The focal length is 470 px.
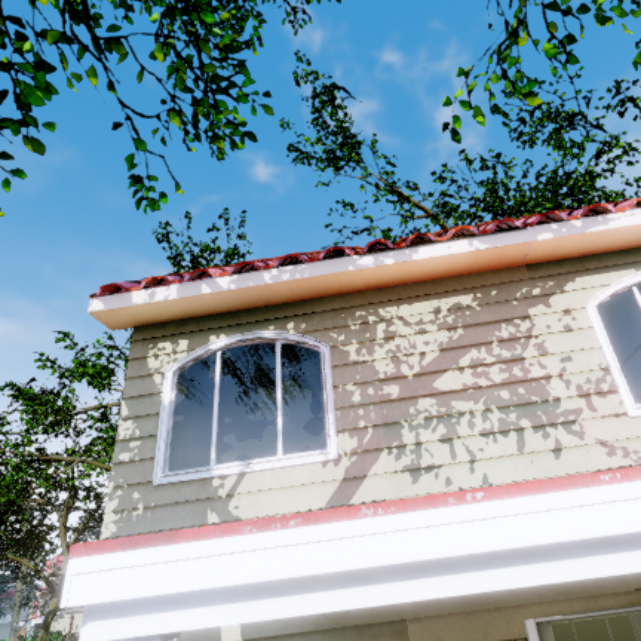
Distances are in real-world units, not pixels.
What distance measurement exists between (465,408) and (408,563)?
11.4ft

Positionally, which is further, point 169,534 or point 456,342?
point 456,342

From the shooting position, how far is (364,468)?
492 centimetres

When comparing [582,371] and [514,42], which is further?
[582,371]

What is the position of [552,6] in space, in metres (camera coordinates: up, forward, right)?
(2.56, 3.60, 1.89)

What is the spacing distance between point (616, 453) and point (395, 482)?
2.20 metres

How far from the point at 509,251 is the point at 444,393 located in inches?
72.5

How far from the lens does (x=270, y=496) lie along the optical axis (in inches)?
197

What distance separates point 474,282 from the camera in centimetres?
562

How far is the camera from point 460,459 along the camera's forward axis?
4736 mm

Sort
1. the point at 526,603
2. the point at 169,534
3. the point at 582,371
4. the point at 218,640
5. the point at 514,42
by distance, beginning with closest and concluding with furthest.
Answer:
the point at 169,534
the point at 514,42
the point at 526,603
the point at 218,640
the point at 582,371

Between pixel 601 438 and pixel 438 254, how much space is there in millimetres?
2565

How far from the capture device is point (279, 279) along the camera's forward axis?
223 inches

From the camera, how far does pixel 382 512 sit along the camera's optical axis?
5.64ft

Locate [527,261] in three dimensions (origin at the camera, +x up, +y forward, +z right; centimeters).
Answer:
(72, 554, 254)

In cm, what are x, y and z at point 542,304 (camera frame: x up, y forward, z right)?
(18, 530, 260)

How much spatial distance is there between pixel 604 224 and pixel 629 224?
27 centimetres

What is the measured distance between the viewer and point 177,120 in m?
4.34

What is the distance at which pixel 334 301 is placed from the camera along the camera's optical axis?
233 inches

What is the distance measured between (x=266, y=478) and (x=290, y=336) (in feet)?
5.39

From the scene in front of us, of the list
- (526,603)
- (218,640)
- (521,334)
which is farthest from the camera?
(521,334)

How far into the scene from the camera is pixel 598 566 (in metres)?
1.57

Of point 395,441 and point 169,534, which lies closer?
point 169,534
